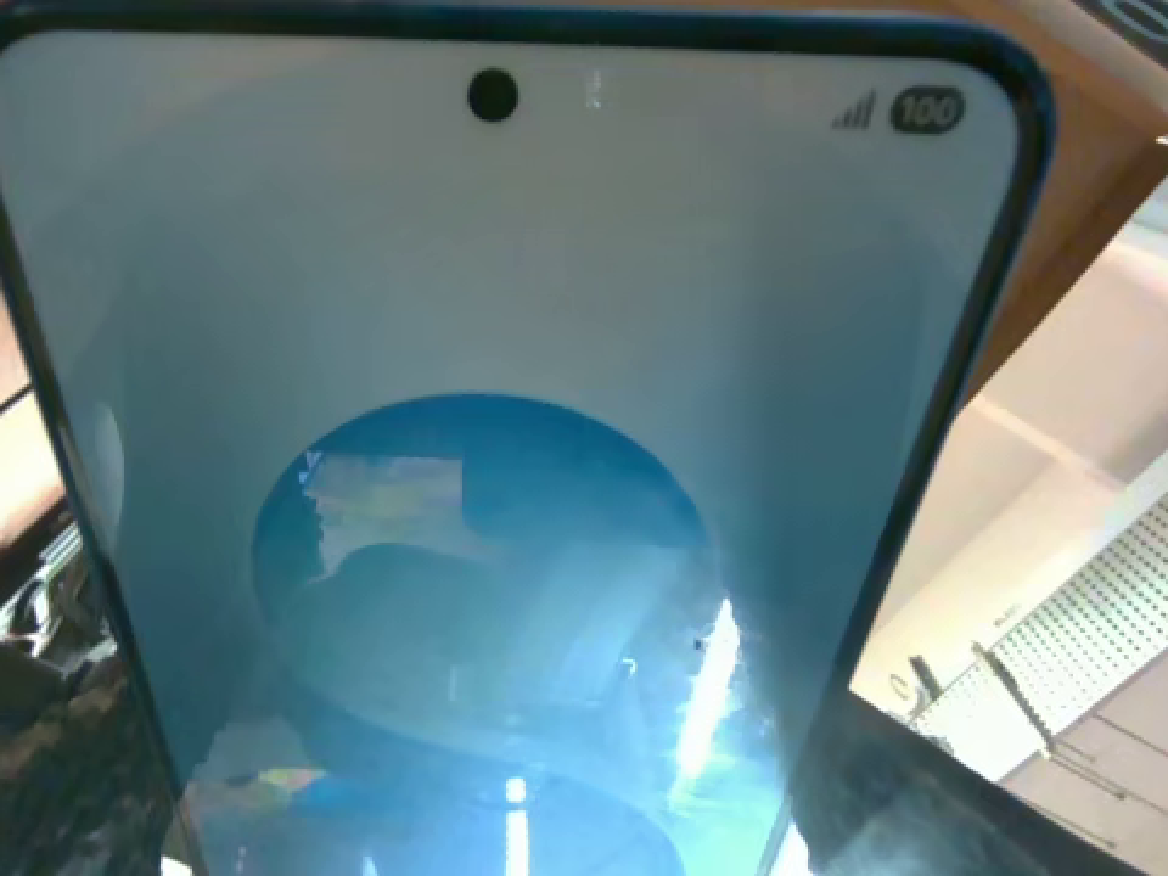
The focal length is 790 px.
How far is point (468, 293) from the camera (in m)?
0.06
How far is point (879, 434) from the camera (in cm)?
6.5
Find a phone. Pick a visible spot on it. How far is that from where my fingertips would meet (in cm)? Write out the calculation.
Where the fingertips would meet: at (494, 719), depth ≈ 9.5 cm
Phone: at (504, 288), depth ≈ 6.1 cm
Forward = object depth - fingertip depth = 6.1 - 9.5 = -3.4 cm
Right of the fingertips ≈ 0.1 cm
Down from the fingertips ≈ -4.5 cm
Distance = √(forward² + right² + down²) = √((-3.4)² + 0.1² + (-4.5)²) = 5.6 cm
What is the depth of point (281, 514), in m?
0.07
